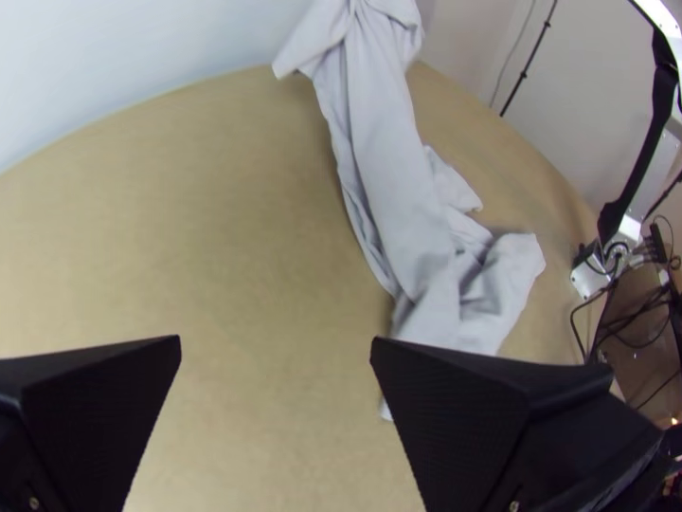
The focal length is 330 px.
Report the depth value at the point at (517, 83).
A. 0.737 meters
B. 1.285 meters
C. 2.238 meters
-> B
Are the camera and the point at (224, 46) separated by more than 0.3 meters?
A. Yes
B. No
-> A
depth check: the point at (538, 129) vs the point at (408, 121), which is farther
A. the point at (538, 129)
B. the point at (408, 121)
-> A
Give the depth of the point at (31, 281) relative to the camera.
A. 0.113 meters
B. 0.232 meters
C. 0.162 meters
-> B
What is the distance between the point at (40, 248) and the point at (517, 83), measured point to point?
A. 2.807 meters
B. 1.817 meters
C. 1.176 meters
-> B
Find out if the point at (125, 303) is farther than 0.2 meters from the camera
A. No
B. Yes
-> B
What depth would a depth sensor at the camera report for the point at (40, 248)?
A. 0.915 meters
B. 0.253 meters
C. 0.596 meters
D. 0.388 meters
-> B
